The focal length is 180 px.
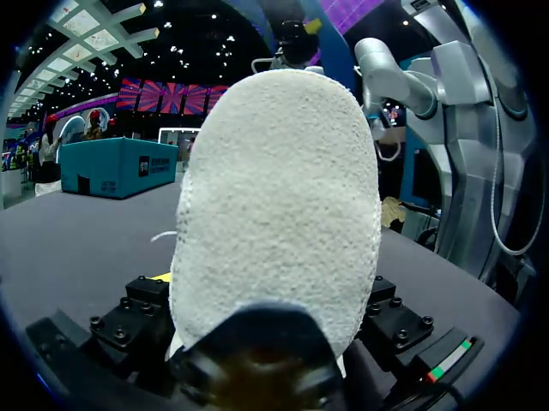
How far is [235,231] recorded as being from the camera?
49 millimetres

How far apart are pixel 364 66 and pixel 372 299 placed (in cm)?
52.2

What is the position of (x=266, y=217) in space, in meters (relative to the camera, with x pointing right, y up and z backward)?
(-0.001, -0.003, -0.049)

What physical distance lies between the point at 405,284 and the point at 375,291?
0.140 metres

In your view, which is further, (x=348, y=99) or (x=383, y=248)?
(x=383, y=248)

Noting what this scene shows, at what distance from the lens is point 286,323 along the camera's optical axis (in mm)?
43

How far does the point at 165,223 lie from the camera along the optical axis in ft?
0.802

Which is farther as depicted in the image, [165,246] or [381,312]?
[165,246]

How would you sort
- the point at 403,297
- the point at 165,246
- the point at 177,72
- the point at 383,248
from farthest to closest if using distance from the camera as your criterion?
1. the point at 177,72
2. the point at 383,248
3. the point at 165,246
4. the point at 403,297

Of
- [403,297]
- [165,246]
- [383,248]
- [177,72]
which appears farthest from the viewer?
[177,72]

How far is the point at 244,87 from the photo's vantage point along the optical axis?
57mm

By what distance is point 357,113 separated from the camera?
0.058 meters

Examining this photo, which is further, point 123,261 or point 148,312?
point 123,261

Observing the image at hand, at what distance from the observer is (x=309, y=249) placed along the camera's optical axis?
4.8 centimetres

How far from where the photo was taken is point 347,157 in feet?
0.177

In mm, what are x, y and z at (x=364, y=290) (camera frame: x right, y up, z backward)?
(31, -28, -48)

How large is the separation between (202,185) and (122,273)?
0.144 m

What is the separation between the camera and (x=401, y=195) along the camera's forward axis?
78.87 inches

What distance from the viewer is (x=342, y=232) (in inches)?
1.93

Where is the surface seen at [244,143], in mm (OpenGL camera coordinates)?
(-7, 19, -54)

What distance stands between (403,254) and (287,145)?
11.33 inches

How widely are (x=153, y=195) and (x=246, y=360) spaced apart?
0.468 meters

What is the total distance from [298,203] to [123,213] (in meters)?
0.330
